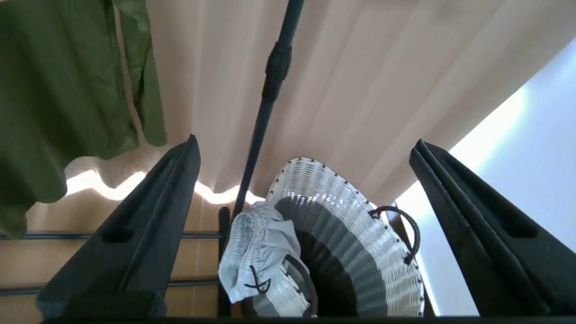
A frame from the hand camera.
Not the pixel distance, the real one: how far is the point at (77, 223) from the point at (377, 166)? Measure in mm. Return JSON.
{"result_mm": 1000}
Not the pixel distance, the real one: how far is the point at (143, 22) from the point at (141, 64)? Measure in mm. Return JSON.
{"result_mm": 96}
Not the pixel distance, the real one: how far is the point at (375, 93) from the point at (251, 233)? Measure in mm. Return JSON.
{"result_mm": 518}
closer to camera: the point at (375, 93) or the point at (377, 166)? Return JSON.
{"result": "point at (375, 93)"}
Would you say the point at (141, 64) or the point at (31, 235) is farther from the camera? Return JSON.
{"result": "point at (31, 235)"}
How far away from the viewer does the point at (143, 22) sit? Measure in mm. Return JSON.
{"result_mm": 492}
